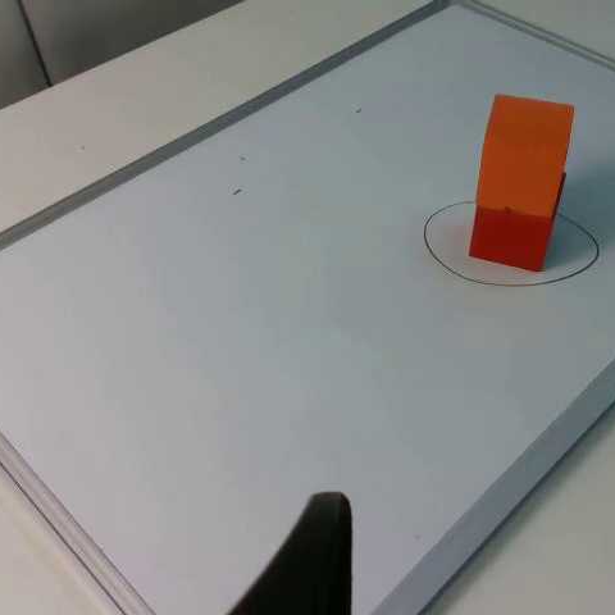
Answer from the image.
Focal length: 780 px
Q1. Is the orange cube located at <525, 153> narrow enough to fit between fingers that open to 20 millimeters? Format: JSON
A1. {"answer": false}

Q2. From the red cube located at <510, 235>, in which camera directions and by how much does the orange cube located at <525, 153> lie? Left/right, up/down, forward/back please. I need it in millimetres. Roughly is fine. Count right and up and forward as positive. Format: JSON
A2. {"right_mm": 2, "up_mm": 44, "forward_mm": -47}

